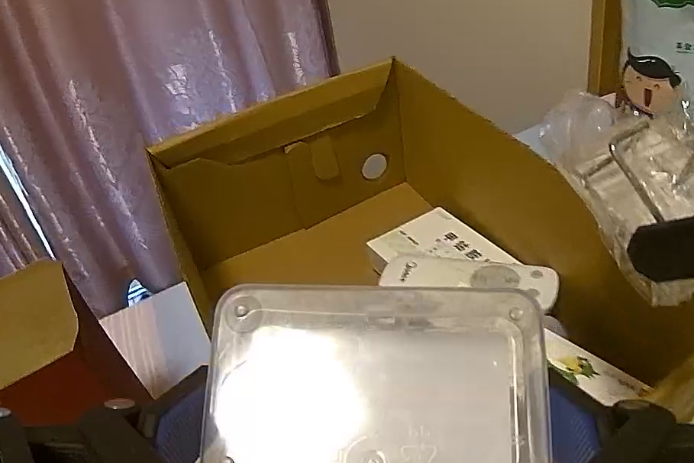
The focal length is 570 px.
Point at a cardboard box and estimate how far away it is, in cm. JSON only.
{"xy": [20, 344], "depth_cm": 26.7}
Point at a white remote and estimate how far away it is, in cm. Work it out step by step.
Position in the image: (411, 268)
Opposite edges: (387, 263), (557, 291)
Size in pixels = sqrt((557 - 387)^2 + (291 - 263)^2) = 172 px
Physical size: about 11.3 cm
Distance = focal length * physical size / size in pixels = 570 * 11.3 / 172 = 37.4 cm
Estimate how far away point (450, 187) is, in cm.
44.5
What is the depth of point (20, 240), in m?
1.136
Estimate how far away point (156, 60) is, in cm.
114.3
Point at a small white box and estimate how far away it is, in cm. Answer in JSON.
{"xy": [436, 234], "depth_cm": 42.2}
